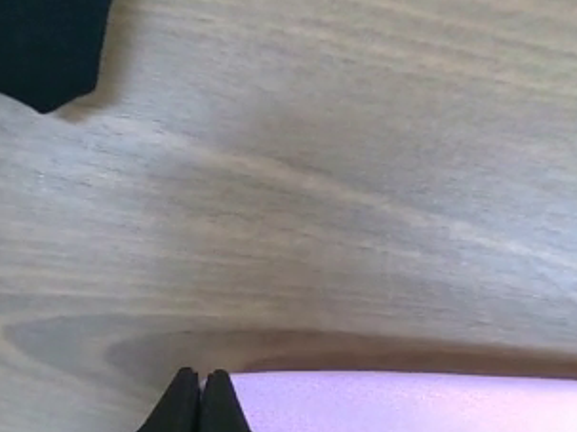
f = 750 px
Find the depth of pixel (23,75). Answer in centimetres. 16.8 centimetres
Find the depth of pixel (90,137). Answer in centimetres. 19.1 centimetres
Find the depth of pixel (435,48). Answer in centimetres. 19.8 centimetres
Find the depth of pixel (113,333). Answer in centimetres. 19.3 centimetres
Find the depth of pixel (522,139). Answer in centimetres. 20.1 centimetres
Find the depth of pixel (37,145). Answer in centimetres. 19.0 centimetres
does pixel (475,208) exceed 43 centimetres in distance from the camera
(Y/N) N
